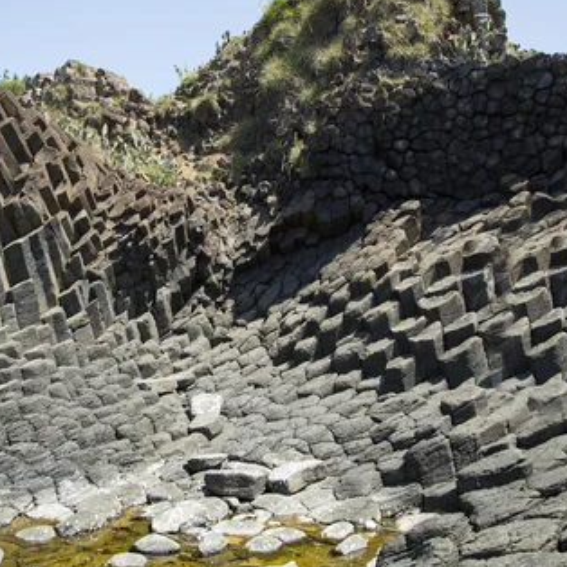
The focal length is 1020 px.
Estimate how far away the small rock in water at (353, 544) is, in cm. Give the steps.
Opposite edges: (334, 552), (367, 537)
Physical size ≈ 40.2 cm
Size in pixels = √((367 - 334)² + (552 - 537)²) = 36 px
Depth = focal length × physical size / size in pixels = 1020 × 40.2 / 36 = 1139.0 cm
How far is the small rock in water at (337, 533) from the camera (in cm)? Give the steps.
Opposite edges: (322, 539), (353, 524)
Physical size ≈ 39.5 cm
Size in pixels = √((353 - 322)² + (539 - 524)²) = 34 px
Depth = focal length × physical size / size in pixels = 1020 × 39.5 / 34 = 1185.0 cm
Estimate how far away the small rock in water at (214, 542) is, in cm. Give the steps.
Opposite edges: (197, 544), (228, 544)
Physical size ≈ 35.9 cm
Size in pixels = 228 - 197 = 31 px
Depth = focal length × physical size / size in pixels = 1020 × 35.9 / 31 = 1181.2 cm
